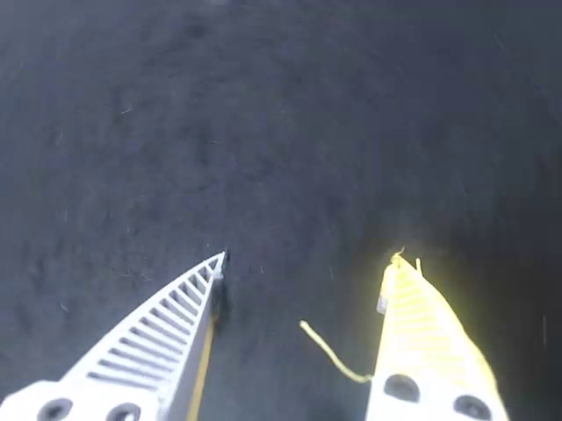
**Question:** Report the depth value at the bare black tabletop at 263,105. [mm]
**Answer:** 223 mm

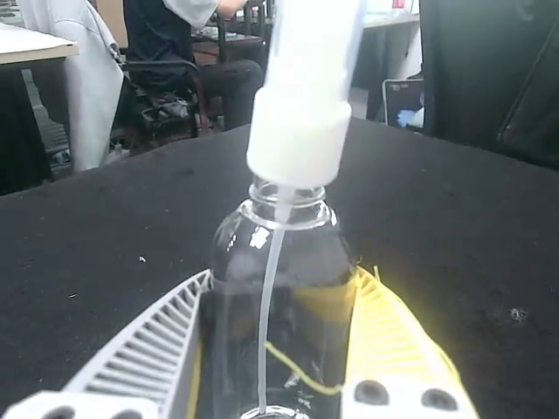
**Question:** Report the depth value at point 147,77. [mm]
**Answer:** 1679 mm

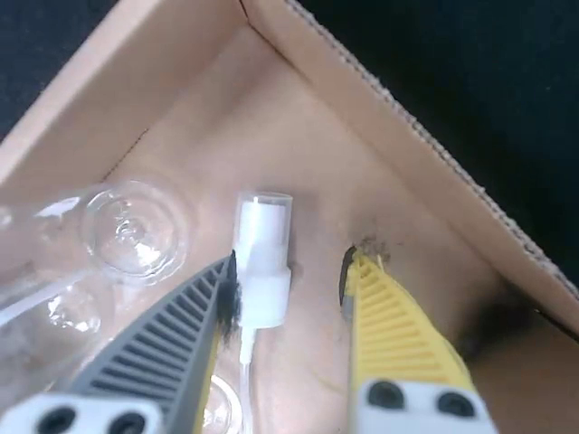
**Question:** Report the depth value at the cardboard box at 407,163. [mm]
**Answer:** 116 mm

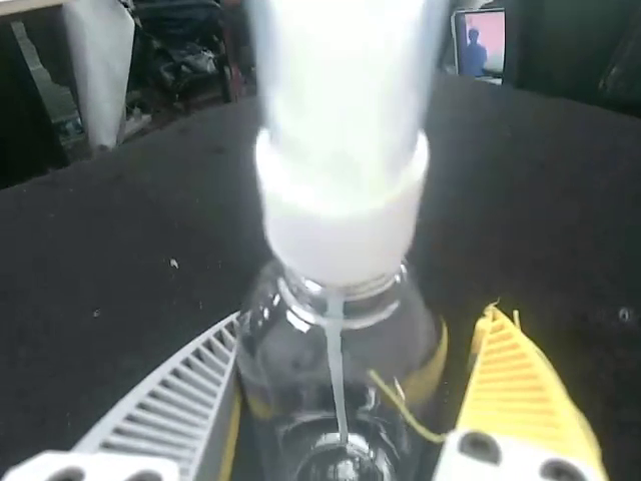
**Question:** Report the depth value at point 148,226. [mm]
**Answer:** 270 mm

